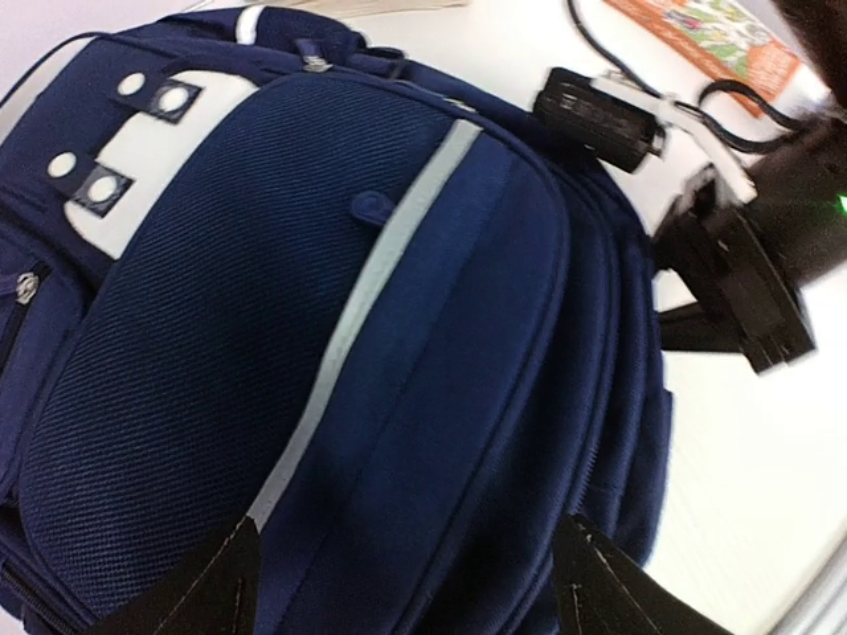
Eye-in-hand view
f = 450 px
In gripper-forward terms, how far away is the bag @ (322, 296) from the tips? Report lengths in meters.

about 0.07 m

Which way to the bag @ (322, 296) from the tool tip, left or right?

left

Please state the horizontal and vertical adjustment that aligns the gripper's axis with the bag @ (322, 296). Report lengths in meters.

left 0.03 m and up 0.03 m

